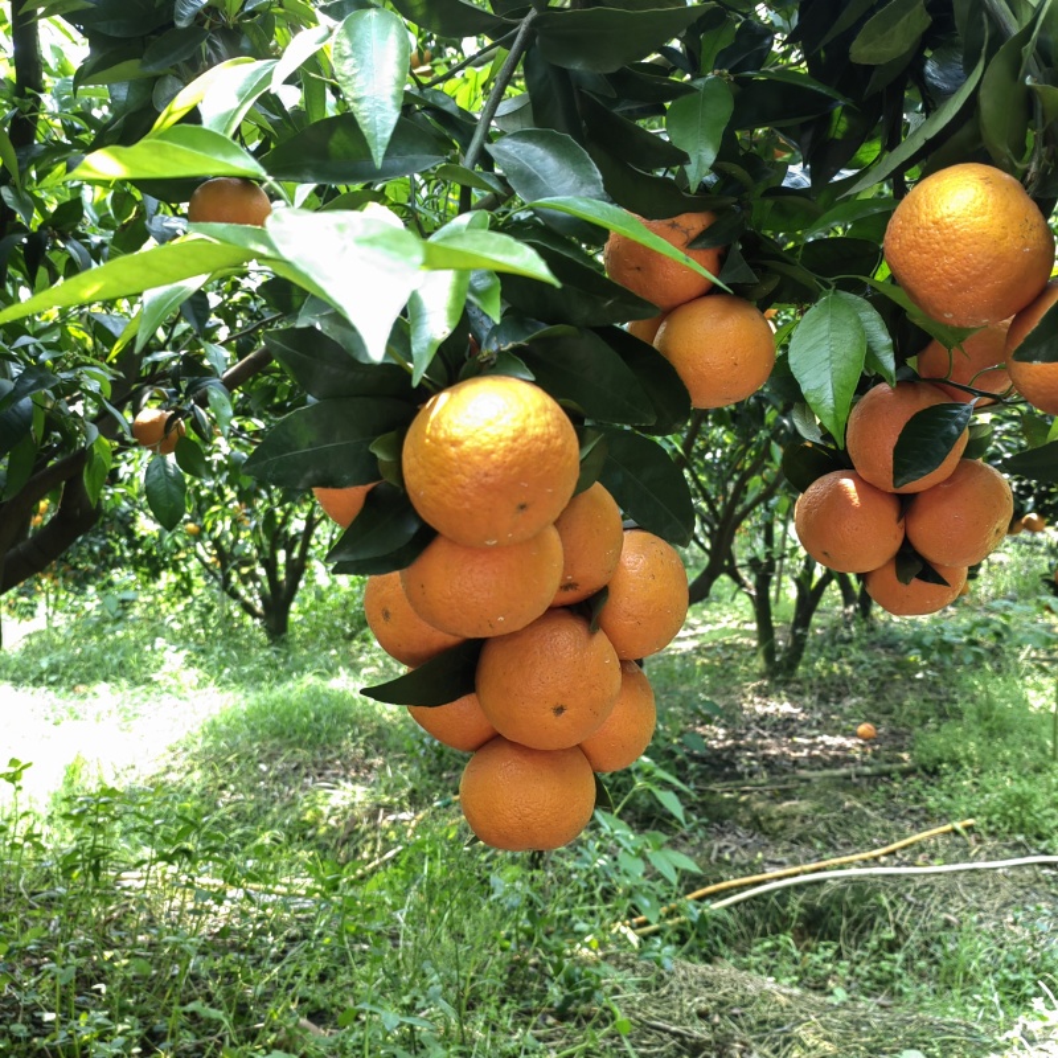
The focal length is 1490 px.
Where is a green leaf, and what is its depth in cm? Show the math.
Pixel: (622, 226)
Edges: (527, 203), (725, 287)
Size in pixels = √((725 − 527)² + (287 − 203)²) = 215 px
Actual size ≈ 9.0 cm
Distance = focal length × actual size / size in pixels = 1490 × 9.0 / 215 = 62.4 cm
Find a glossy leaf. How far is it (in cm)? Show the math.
Pixel: (172, 156)
Edges: (66, 177), (249, 154)
Size in pixels = √((249 − 66)² + (177 − 154)²) = 184 px
Actual size ≈ 7.1 cm
Distance = focal length × actual size / size in pixels = 1490 × 7.1 / 184 = 57.5 cm
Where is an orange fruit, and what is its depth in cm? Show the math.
Pixel: (491, 460)
Edges: (406, 488), (575, 433)
Size in pixels = √((575 − 406)² + (488 − 433)²) = 178 px
Actual size ≈ 7.6 cm
Distance = focal length × actual size / size in pixels = 1490 × 7.6 / 178 = 63.6 cm
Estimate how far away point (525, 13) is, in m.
0.850
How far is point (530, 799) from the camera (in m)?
0.828
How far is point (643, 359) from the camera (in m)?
0.797
